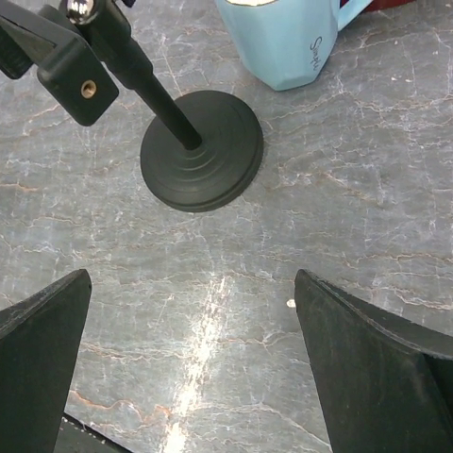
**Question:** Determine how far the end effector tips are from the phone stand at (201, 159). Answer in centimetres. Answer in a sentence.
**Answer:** Measured from the fingertips, the phone stand at (201, 159) is 17.8 cm away.

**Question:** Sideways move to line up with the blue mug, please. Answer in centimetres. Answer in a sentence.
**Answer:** Laterally, the blue mug lies away from the gripper tips by 6.2 cm right.

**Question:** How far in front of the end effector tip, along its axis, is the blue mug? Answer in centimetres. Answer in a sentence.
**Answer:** Along the gripper's pointing direction, the blue mug lies ahead of the fingertips by 17.0 cm.

